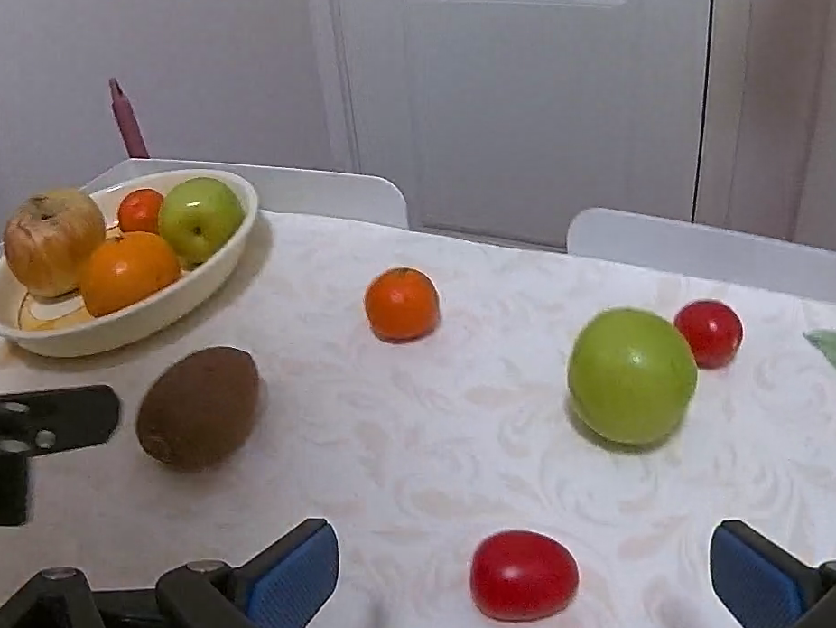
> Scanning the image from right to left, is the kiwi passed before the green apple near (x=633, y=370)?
no
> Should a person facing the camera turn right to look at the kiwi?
yes
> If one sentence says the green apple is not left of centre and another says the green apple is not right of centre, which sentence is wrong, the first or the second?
the second
